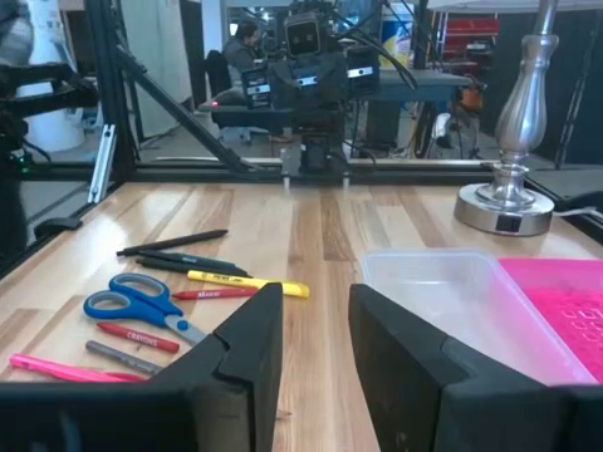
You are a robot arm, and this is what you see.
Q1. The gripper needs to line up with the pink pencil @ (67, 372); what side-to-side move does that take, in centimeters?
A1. Left: 17.6 cm

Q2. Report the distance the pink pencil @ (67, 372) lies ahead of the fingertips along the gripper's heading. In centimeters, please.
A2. ~16.2 cm

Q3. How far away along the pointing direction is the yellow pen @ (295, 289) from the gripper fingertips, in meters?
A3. ~0.278 m

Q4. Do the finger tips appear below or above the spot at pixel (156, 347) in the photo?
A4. Above

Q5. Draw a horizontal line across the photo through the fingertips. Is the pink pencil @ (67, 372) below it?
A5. Yes

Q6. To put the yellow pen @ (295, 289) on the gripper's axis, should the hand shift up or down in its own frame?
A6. Down

